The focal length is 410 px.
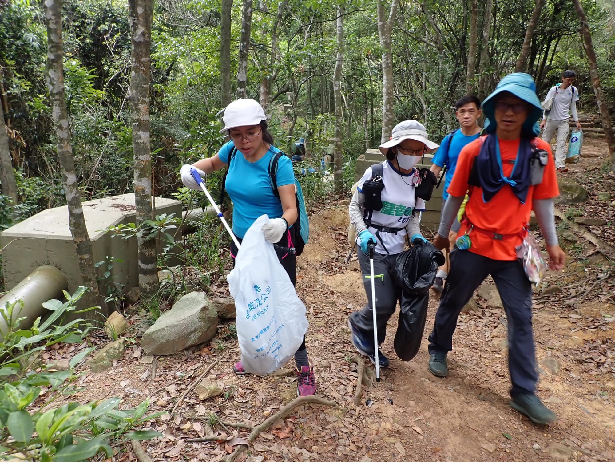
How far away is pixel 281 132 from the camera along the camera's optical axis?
6.81 m

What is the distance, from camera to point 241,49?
5.35 meters

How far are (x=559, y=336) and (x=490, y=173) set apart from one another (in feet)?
8.28

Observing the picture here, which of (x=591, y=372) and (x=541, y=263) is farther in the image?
(x=591, y=372)

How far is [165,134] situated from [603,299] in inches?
376

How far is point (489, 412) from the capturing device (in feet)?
9.20

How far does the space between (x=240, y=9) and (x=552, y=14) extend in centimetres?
791

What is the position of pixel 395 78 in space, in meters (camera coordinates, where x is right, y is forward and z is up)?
(2.87, 13.32, 4.93)

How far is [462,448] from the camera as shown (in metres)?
2.52

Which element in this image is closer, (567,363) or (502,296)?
(502,296)

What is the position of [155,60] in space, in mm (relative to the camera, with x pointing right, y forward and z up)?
(-4292, 11617, 4805)

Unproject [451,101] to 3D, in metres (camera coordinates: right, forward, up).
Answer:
(3.85, 10.99, 3.46)

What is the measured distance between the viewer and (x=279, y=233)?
2.44 m

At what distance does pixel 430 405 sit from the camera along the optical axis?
2.89m

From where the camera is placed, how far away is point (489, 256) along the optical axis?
107 inches

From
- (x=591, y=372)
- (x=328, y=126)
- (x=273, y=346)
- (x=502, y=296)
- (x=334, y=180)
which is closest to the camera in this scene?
(x=273, y=346)

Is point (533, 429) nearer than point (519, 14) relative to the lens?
Yes

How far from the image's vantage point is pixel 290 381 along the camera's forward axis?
10.2 ft

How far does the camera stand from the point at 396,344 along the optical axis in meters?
3.04

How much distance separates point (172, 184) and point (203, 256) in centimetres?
473

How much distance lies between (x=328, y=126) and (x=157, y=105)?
19.1 feet

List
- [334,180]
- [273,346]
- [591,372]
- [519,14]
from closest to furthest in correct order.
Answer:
1. [273,346]
2. [591,372]
3. [334,180]
4. [519,14]

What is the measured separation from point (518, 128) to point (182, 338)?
2957mm
